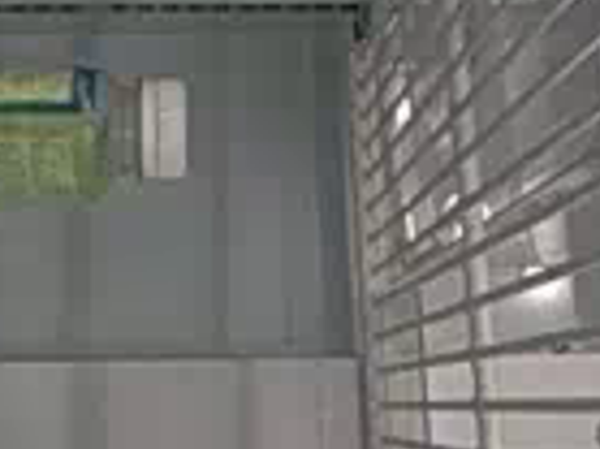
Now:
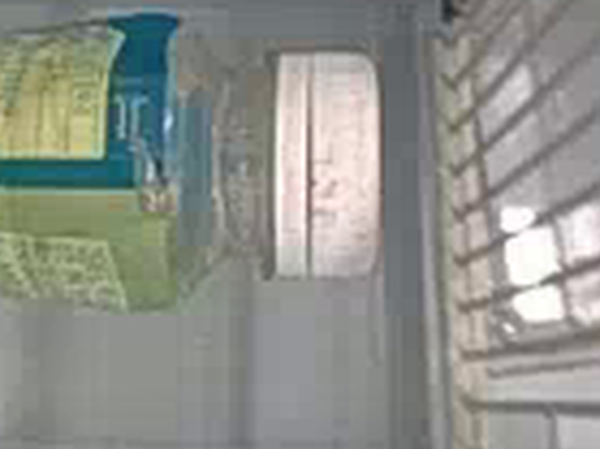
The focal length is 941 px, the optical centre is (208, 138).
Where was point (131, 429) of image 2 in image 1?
[143, 333]
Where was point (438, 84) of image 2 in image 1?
[352, 82]
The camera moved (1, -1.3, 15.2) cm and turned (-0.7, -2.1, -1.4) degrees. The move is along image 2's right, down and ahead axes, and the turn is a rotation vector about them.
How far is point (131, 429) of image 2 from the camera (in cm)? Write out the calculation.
Match in image 1: (143, 333)
Lens distortion: small
Without the rotation = (143, 333) rotated by (0.7, 2.1, 1.4) degrees = (173, 319)
Parallax in y = 319 - 429 = -110 px
Pixels from centre = 319 - 138 = 181 px
Depth = (focal length · move down - pixels from centre · move ahead) / parallax = (941 · (-1.3) - 181 · 15.2) / (-110) = (-1223.3 - 2751.2) / (-110) = -3974.5 / (-110) = 36.1 cm
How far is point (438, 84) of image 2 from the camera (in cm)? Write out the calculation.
Match in image 1: (352, 82)
Lens distortion: small
Without the rotation = (352, 82) rotated by (0.7, 2.1, 1.4) degrees = (389, 74)
Parallax in x = 389 - 438 = -49 px
Pixels from centre = 389 - 208 = 181 px
Depth = (focal length · move right - pixels from centre · move ahead) / parallax = (941 · 1 - 181 · 15.2) / (-49) = (941 - 2751.2) / (-49) = -1810.2 / (-49) = 36.9 cm
